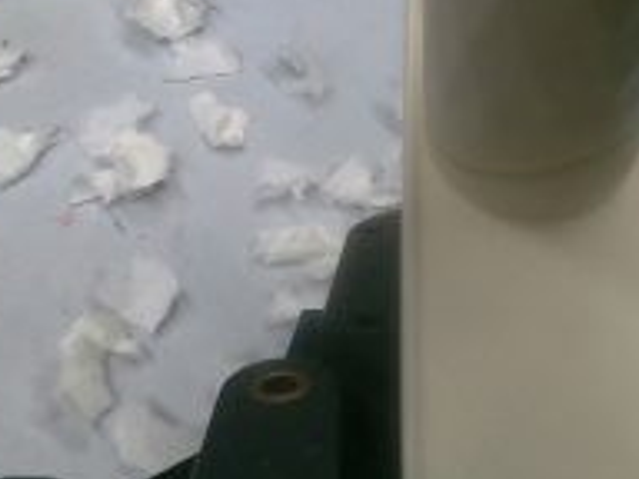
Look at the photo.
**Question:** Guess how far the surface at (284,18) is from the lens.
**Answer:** 32.4 cm

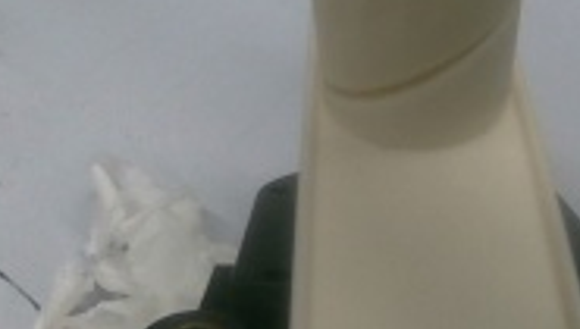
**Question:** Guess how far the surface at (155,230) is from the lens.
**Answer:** 17.0 cm

